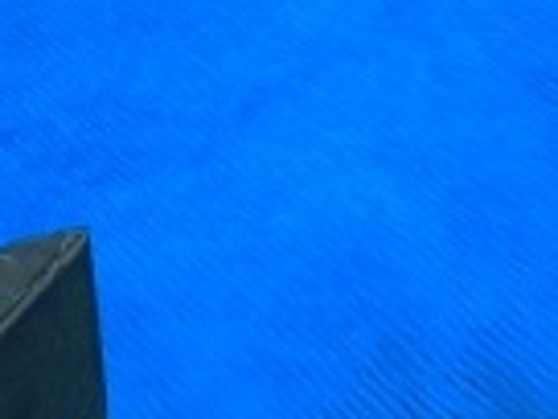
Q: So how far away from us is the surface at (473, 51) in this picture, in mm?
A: 170 millimetres
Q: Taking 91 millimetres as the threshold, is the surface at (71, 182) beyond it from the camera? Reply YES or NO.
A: YES
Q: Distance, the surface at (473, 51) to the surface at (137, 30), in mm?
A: 69 millimetres
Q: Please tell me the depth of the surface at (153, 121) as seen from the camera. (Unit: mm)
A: 176 millimetres
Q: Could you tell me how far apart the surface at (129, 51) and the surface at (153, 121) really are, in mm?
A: 19 millimetres
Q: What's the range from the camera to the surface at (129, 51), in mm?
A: 185 millimetres
